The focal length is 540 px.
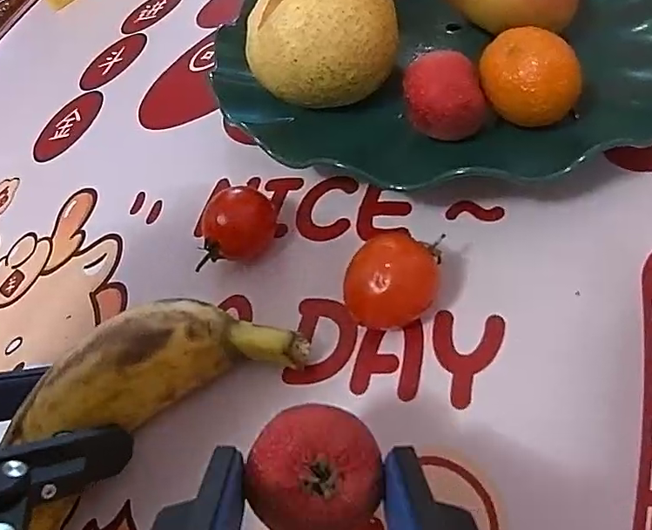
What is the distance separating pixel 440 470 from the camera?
14.1cm

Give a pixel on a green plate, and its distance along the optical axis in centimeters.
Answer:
(651, 72), 17.7 centimeters

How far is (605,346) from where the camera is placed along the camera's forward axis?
146mm

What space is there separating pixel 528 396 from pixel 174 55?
0.29 meters

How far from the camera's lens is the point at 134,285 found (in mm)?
215

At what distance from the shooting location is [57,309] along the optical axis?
0.22 meters

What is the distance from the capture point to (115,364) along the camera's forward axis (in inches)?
6.14

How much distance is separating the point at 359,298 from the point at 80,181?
7.65 inches

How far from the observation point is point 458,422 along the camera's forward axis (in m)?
0.15

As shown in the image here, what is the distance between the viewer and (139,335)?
0.16 metres

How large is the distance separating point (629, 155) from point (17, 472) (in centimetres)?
23.2

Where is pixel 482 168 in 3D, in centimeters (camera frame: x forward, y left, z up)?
(15.7, -4.8, 3.0)

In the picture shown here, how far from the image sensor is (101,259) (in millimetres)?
231

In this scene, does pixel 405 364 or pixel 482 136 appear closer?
pixel 405 364

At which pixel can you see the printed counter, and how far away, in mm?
[555, 247], 169 mm

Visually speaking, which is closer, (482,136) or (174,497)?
(174,497)

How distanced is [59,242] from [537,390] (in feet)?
0.75

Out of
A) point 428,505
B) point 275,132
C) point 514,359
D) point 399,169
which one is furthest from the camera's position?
point 275,132

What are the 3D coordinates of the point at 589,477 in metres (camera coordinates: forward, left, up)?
(0.127, -0.074, -0.057)
